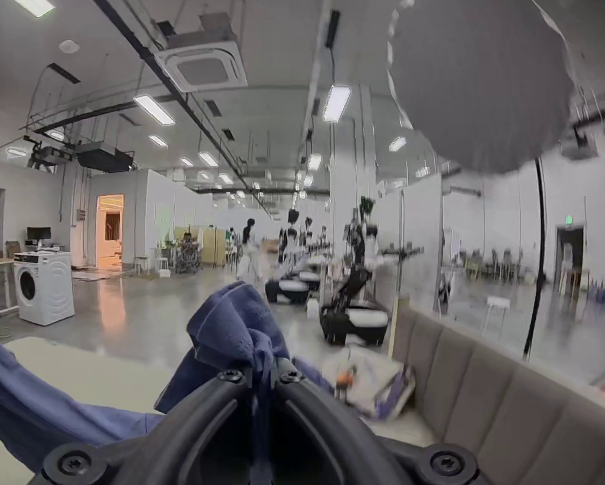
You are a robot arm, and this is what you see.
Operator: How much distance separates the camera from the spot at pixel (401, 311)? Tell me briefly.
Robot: 0.99 meters, roughly.
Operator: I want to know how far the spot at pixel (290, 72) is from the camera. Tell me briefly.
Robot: Close to 5.36 meters.
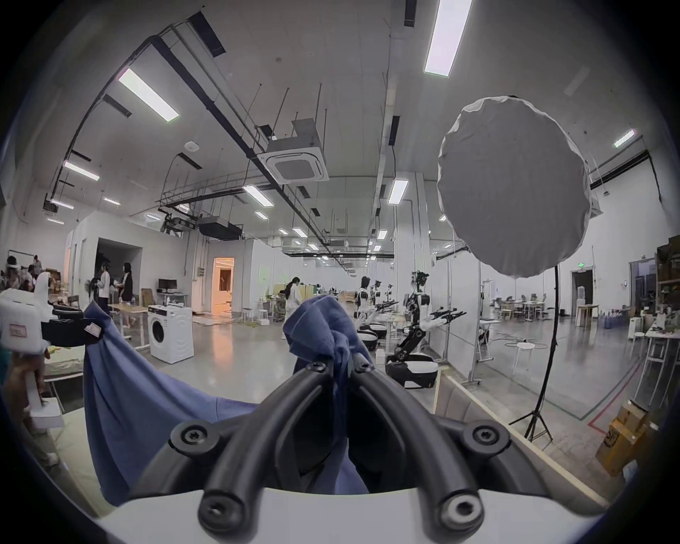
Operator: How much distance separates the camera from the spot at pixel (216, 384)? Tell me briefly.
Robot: 2.03 meters, roughly.
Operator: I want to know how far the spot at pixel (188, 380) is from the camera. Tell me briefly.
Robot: Close to 1.89 meters.
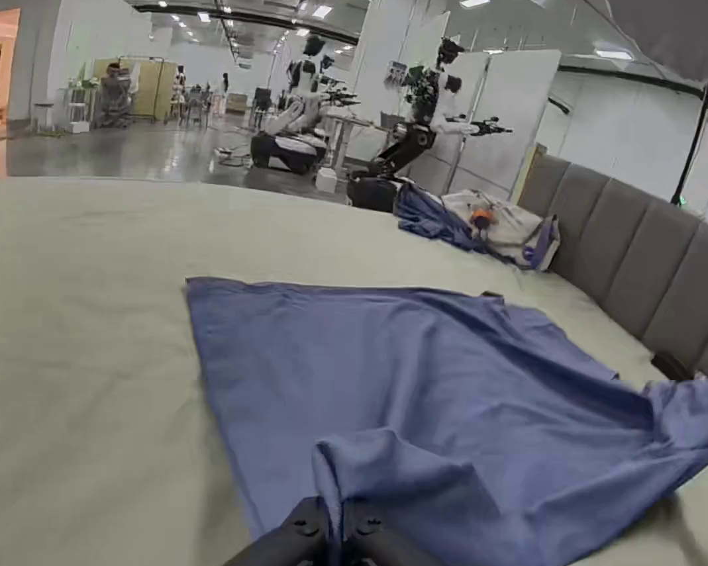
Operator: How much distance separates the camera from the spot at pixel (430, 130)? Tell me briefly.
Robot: 2.64 meters, roughly.
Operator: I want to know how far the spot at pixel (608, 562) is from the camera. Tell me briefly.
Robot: Close to 0.19 meters.
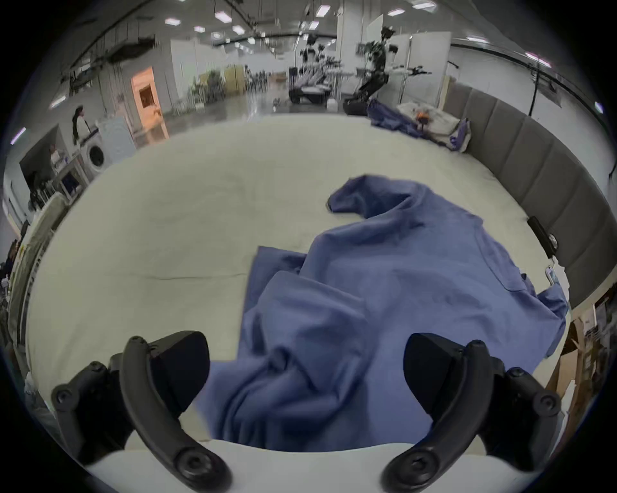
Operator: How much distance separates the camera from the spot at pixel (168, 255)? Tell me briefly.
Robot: 0.17 meters, roughly.
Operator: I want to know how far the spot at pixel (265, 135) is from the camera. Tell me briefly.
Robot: Close to 0.36 meters.
